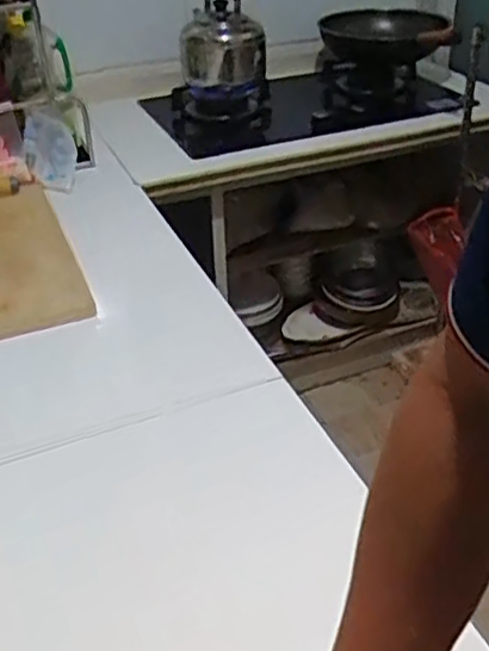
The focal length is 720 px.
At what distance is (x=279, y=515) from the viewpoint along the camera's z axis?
0.94m

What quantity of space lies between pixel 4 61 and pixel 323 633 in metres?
1.27

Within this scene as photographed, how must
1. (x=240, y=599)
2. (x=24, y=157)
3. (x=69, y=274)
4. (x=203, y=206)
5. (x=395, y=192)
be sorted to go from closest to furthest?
(x=240, y=599), (x=69, y=274), (x=24, y=157), (x=203, y=206), (x=395, y=192)

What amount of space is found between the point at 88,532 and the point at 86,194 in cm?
88.5

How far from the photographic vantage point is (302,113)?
1.81m

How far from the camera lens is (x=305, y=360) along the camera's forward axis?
2.00 m

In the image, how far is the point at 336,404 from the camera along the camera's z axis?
2.03 metres

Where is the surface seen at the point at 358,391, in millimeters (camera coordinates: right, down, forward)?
(321, 185, 2041)

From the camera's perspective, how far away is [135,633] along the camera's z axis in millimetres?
850

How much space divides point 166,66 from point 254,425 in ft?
3.65

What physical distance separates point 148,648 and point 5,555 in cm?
19.8

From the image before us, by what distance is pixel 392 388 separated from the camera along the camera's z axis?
205.2 cm

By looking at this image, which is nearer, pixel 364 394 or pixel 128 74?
pixel 128 74

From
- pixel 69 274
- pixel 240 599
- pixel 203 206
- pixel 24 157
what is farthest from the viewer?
pixel 203 206

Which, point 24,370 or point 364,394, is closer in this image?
point 24,370

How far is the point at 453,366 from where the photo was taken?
395mm

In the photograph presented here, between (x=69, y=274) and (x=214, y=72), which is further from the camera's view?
(x=214, y=72)

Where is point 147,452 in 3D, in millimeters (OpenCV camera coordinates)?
(-118, 153, 884)

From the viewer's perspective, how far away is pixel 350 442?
203.3 centimetres

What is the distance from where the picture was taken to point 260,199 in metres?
1.67

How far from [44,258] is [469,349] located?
0.82m

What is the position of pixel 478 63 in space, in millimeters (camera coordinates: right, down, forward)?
(477, -532, 1441)

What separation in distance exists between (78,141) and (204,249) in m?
0.38
